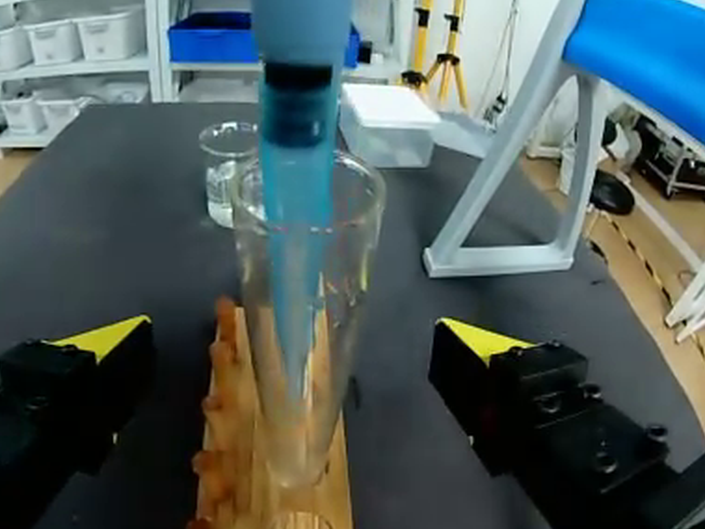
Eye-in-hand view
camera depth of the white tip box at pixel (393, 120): 437 millimeters
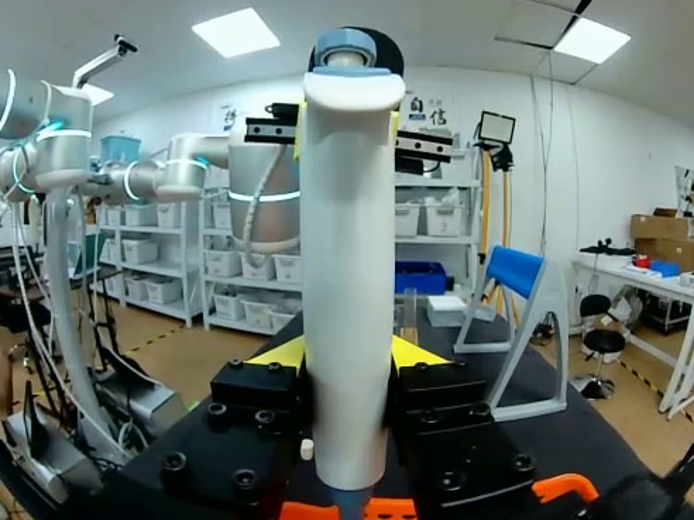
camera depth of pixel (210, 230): 2428 millimeters
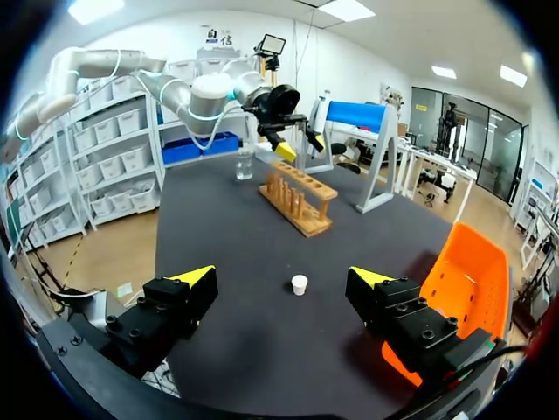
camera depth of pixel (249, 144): 2115 millimeters
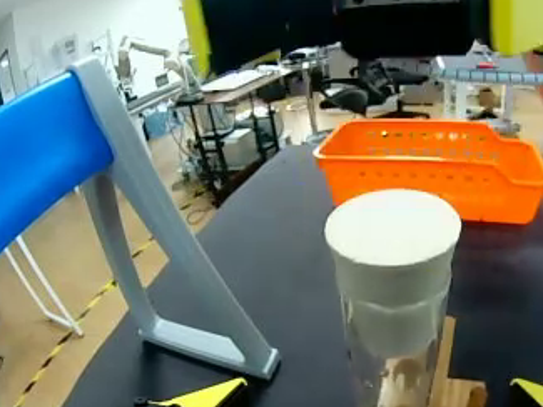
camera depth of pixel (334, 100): 2213 millimeters
